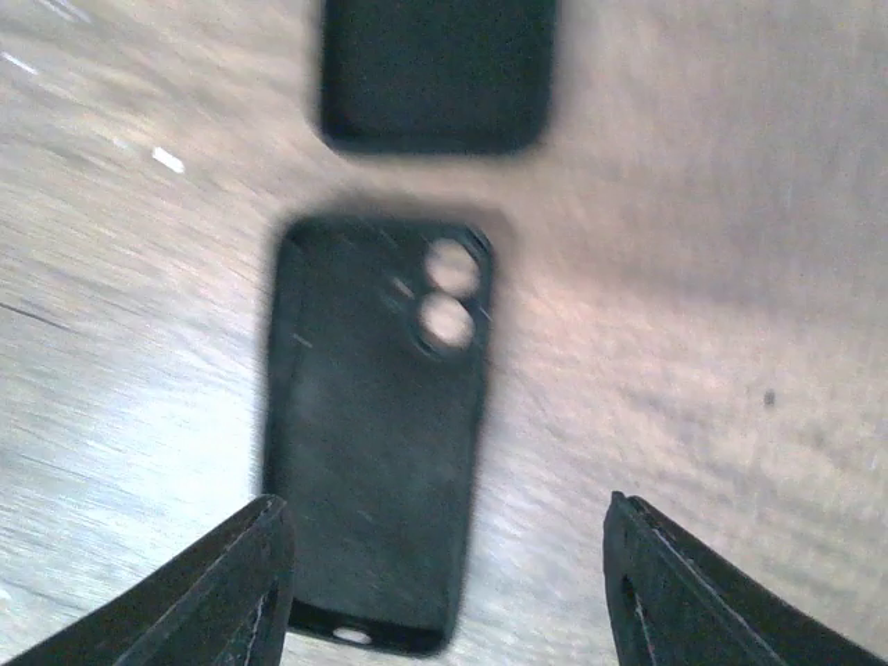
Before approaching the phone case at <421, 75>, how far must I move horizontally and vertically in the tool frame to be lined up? The gripper should go 1.0 cm to the left and 7.3 cm up.
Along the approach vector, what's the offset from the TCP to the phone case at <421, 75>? 11.7 cm or so.
